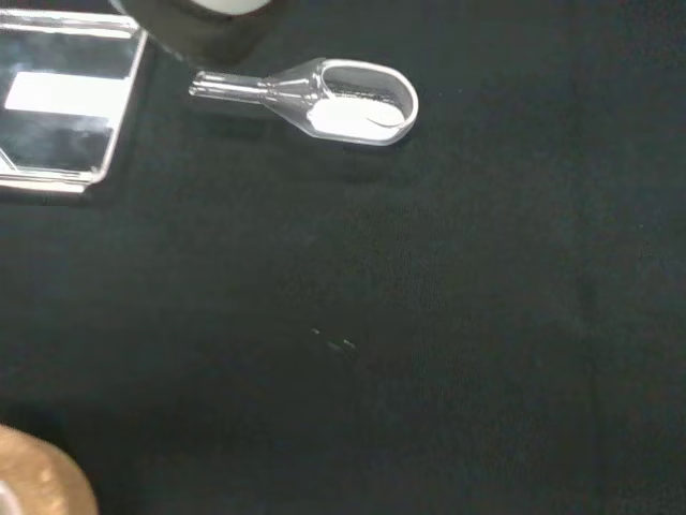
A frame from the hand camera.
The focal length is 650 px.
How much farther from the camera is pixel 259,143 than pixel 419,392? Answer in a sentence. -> I'd say 51 mm.
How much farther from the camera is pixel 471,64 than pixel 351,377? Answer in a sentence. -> I'd say 68 mm.
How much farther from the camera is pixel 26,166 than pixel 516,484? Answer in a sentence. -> I'd say 64 mm.
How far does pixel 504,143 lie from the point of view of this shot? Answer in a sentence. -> The depth is 307 mm.
